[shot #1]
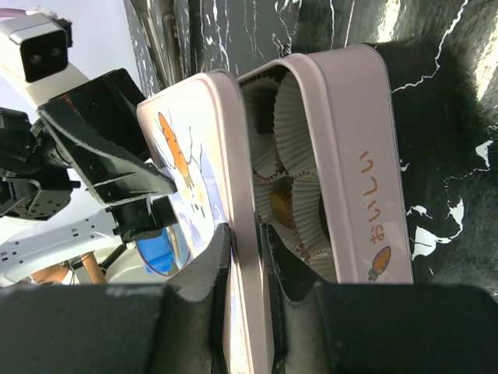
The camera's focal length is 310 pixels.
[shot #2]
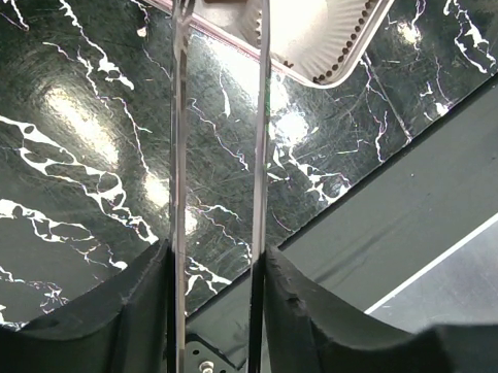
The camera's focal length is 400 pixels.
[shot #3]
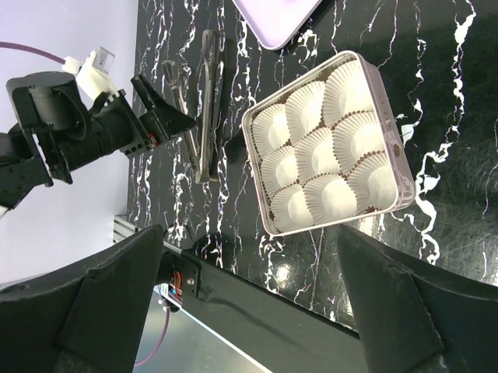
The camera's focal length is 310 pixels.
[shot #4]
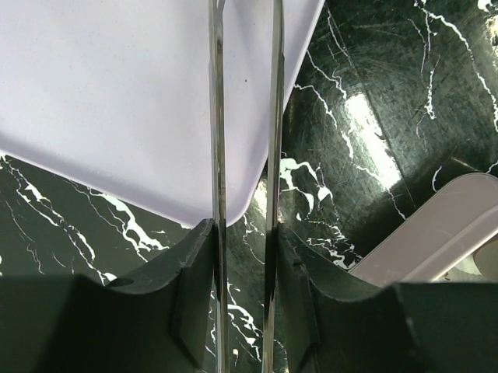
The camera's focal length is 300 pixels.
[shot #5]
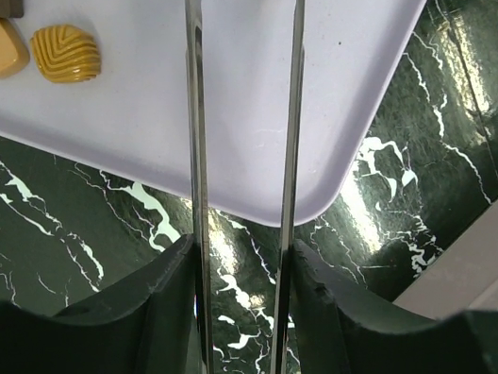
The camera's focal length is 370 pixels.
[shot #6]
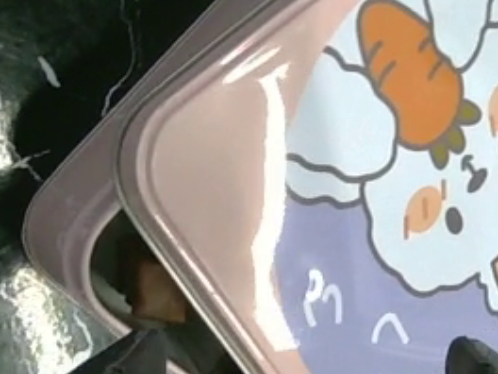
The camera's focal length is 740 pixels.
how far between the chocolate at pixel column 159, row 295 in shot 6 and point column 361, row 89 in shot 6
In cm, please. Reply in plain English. My estimate is 8.0 centimetres.
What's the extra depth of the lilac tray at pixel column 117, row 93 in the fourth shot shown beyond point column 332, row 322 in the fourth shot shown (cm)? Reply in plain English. Close to 14.8 centimetres.
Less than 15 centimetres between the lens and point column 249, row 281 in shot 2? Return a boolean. False
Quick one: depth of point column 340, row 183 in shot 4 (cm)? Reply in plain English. Somewhere near 19.9 centimetres.
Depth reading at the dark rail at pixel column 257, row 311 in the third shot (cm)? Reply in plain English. Estimated at 49.8 centimetres.
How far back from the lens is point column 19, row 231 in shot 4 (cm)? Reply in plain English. Roughly 26.4 centimetres from the viewpoint.
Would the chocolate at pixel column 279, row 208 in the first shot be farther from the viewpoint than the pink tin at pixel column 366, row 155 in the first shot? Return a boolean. True
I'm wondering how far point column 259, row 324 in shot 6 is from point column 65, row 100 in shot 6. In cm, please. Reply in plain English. It's about 9.5 centimetres.
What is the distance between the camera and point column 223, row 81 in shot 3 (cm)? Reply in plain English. 54.8 centimetres.
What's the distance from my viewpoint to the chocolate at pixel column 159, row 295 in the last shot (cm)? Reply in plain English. Around 20.0 centimetres.
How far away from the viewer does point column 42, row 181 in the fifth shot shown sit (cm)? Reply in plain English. 21.5 centimetres.
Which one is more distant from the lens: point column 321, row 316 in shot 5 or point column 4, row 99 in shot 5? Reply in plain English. Point column 4, row 99 in shot 5 sits farther back.
